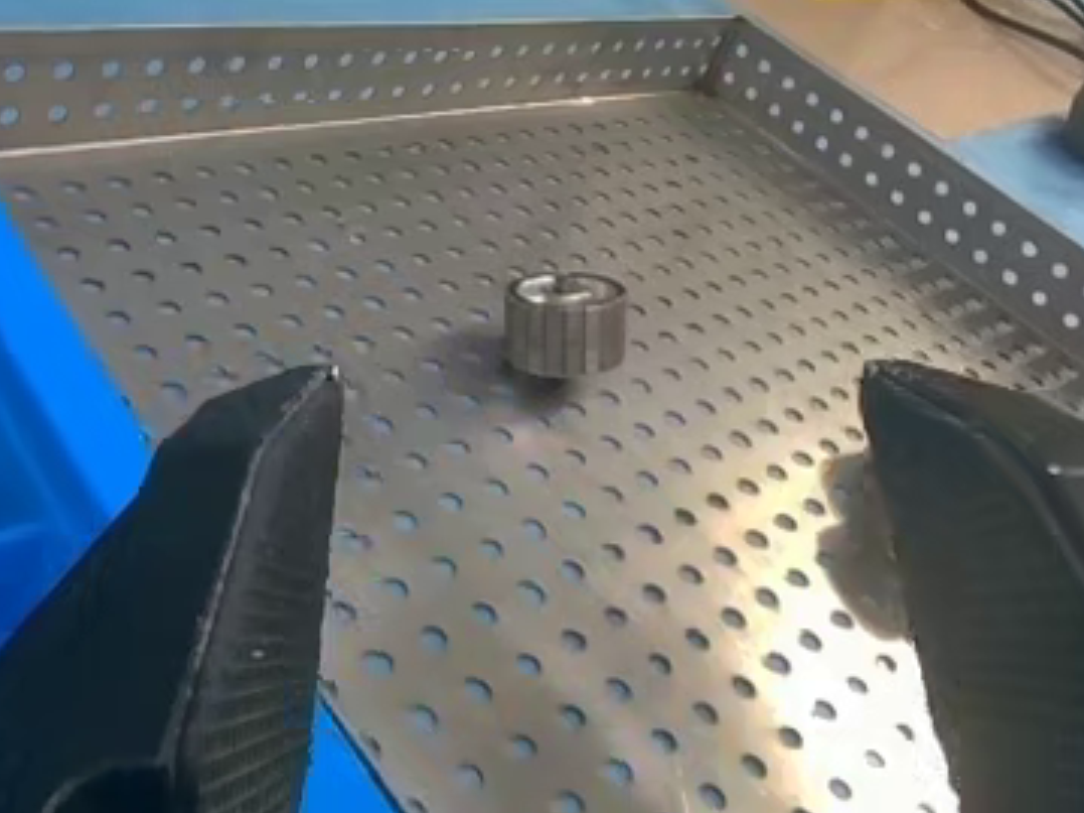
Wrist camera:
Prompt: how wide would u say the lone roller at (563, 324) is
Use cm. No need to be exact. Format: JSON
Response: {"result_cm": 3}

